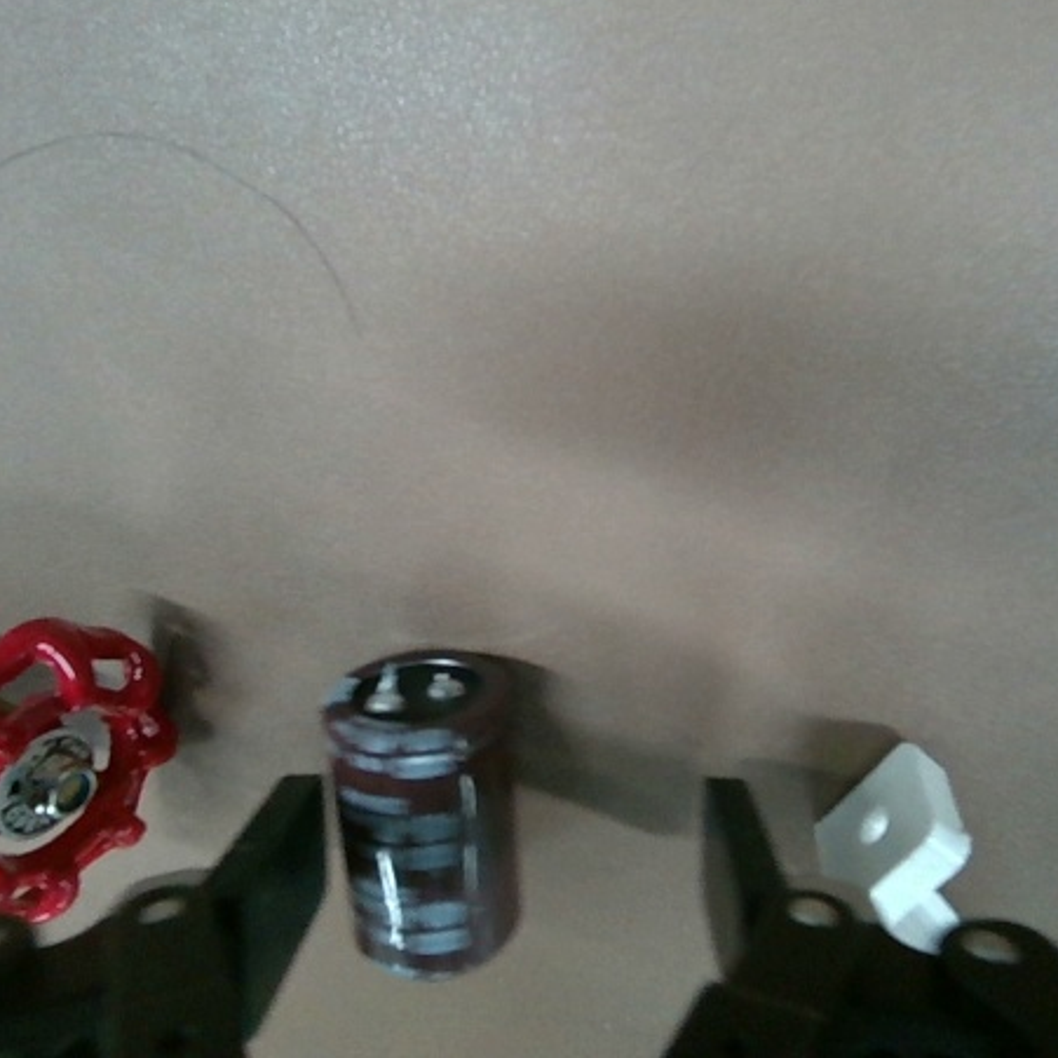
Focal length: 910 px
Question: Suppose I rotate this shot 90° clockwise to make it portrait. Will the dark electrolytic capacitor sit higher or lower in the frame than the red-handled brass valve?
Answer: lower

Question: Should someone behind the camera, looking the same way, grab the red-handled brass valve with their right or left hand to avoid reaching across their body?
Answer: left

